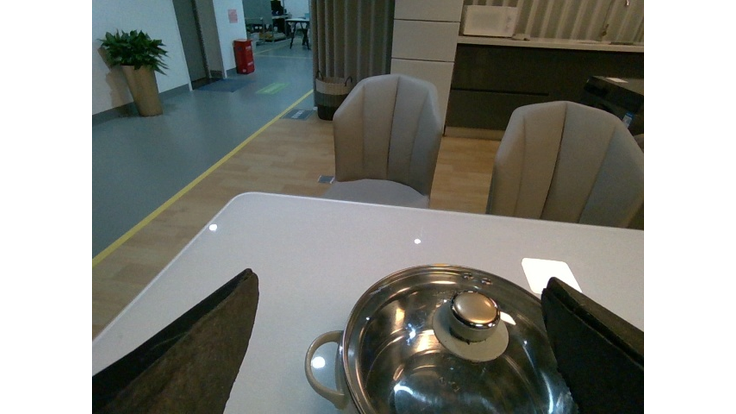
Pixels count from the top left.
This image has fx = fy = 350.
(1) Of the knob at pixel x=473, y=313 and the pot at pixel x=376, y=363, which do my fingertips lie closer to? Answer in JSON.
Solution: {"answer": "knob"}
